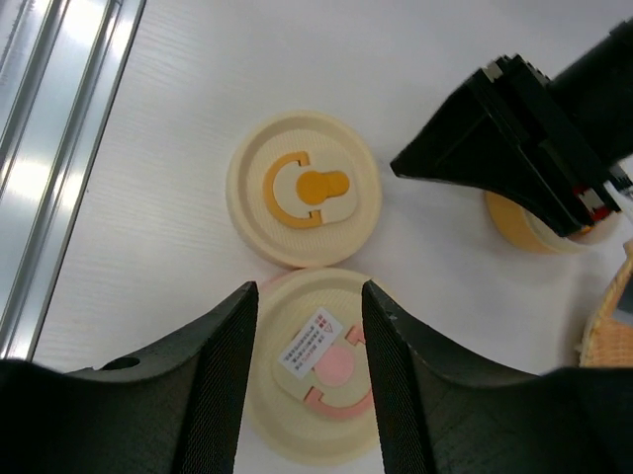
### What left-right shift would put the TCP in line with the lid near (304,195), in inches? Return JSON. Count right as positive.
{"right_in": -0.2}

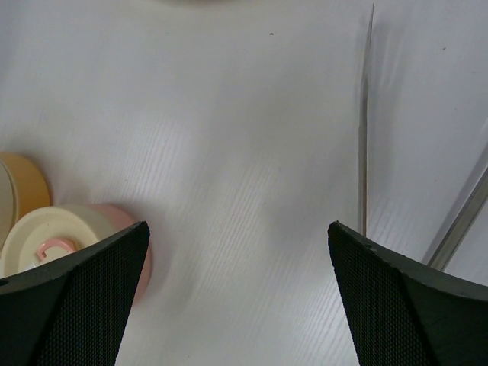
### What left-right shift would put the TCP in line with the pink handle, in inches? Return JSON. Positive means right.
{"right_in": -5.6}

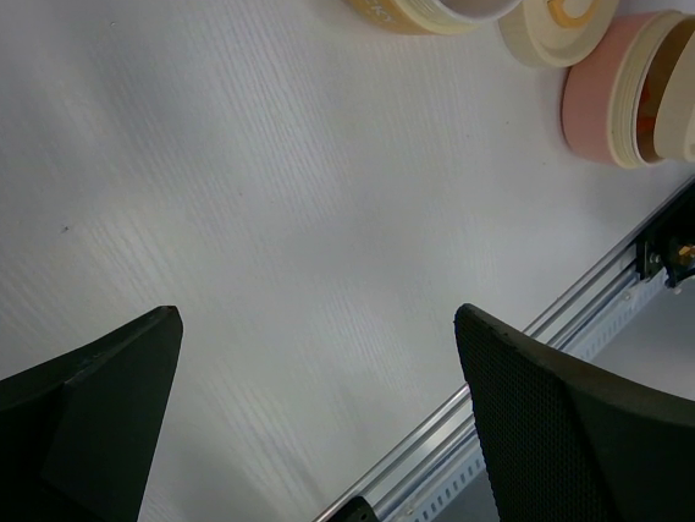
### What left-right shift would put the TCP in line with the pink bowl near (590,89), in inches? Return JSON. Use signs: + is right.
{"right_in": 8.2}

